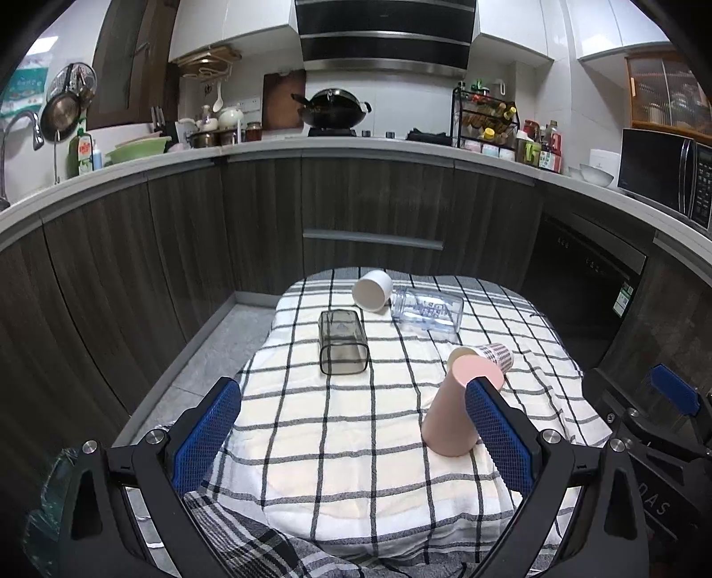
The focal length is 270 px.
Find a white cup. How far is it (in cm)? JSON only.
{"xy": [372, 290], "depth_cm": 51.0}
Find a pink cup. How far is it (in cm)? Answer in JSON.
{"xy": [448, 432], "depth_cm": 25.5}
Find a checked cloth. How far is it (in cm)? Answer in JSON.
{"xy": [325, 480], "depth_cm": 24.3}
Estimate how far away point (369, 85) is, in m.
1.191
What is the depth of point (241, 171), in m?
1.021
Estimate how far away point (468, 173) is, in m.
0.906
